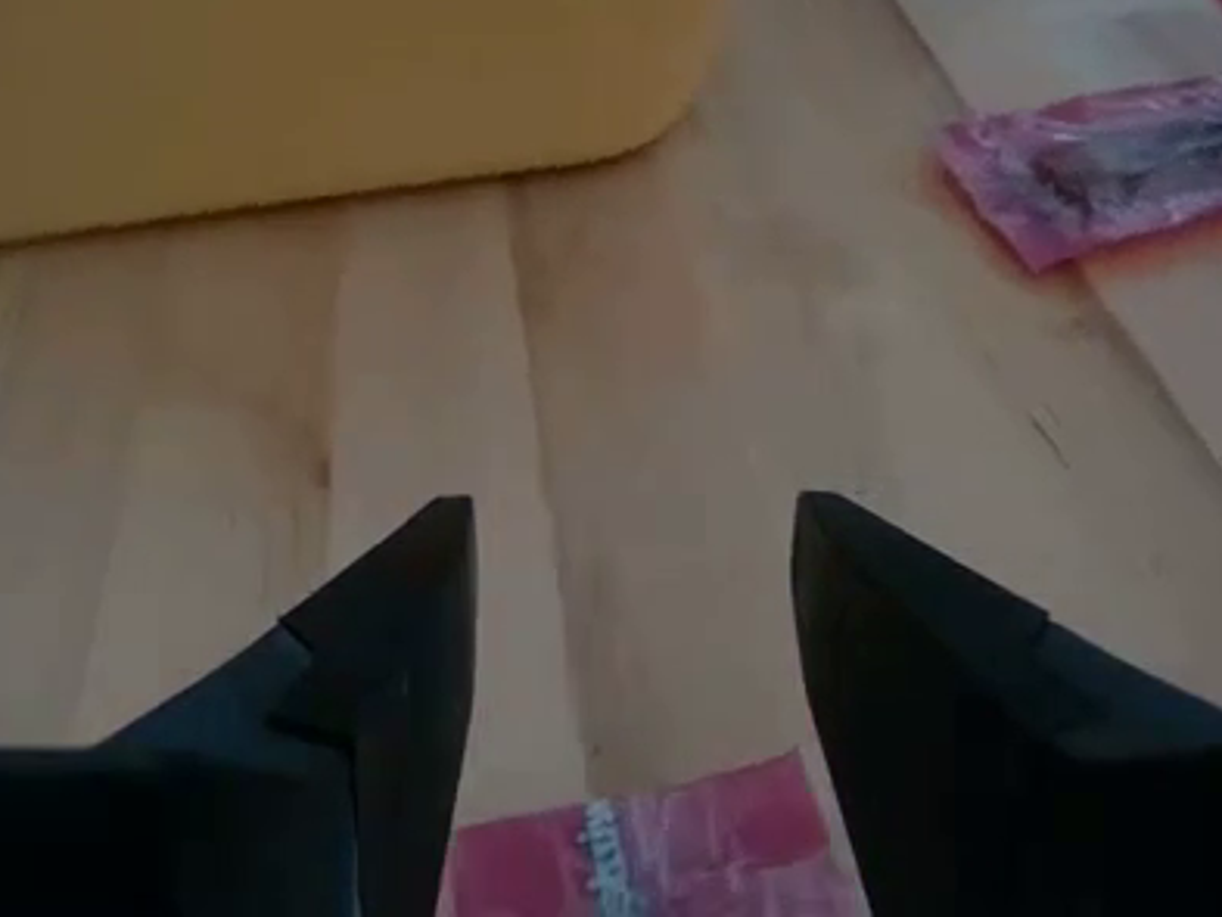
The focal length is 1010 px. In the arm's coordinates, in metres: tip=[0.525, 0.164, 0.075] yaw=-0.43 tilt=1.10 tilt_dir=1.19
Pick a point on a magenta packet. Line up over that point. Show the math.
Magenta packet: at (660, 840)
Where the gripper would land: (623, 797)
Gap right in the picture ≈ 0.006 m
Gap up in the picture ≈ -0.007 m
Picture right, in the arm's axes = (cos(yaw), sin(yaw)) = (cos(-0.43), sin(-0.43)) = (0.909, -0.417)
Picture up, in the arm's axes = (-sin(yaw), cos(yaw)) = (0.417, 0.909)
Move = gap right · picture right + gap up · picture up = 0.006 · (0.909, -0.417) + (-0.007) · (0.417, 0.909) = (0.003, -0.009) m
Target = tip + move = (0.525, 0.164) + (0.003, -0.009) = (0.528, 0.155) m
Length of the move = √(0.003² + (-0.009)²) = 0.009 m
Lined up before moving (within 0.02 m)? 0.009 < 0.02, so yes
